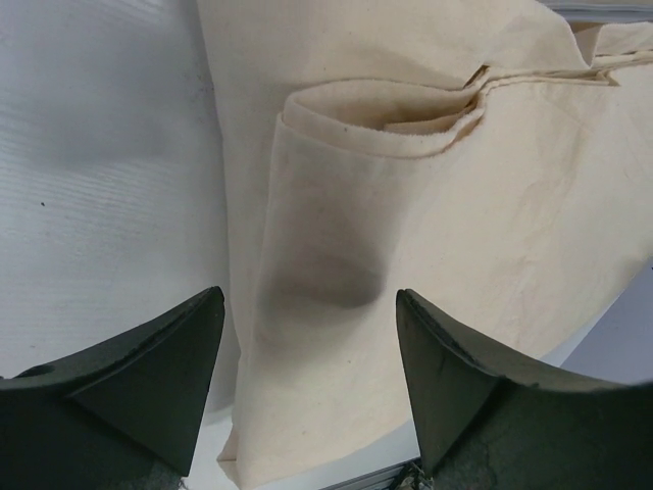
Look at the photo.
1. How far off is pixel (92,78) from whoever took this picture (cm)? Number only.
15.5
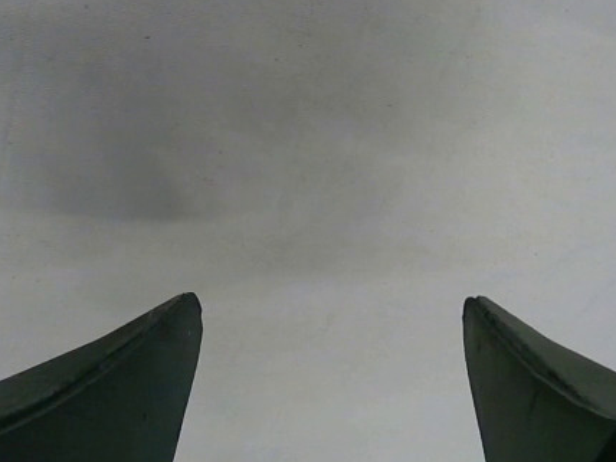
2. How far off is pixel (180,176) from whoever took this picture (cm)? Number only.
16.1
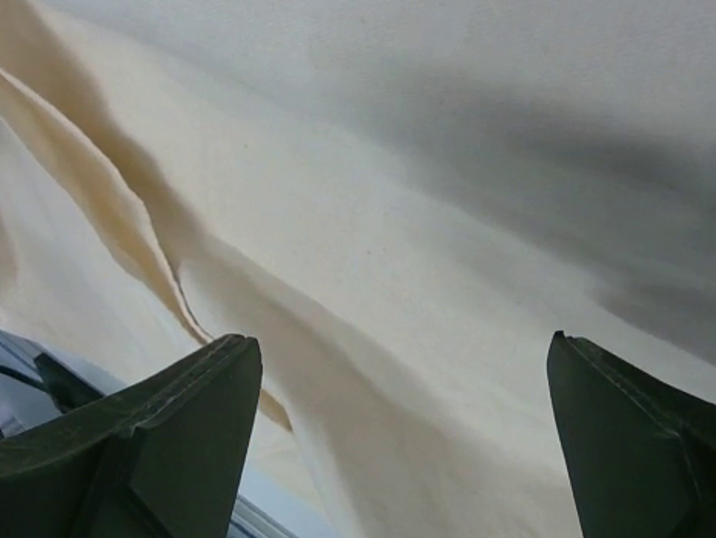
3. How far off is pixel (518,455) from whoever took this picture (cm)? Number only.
24.1
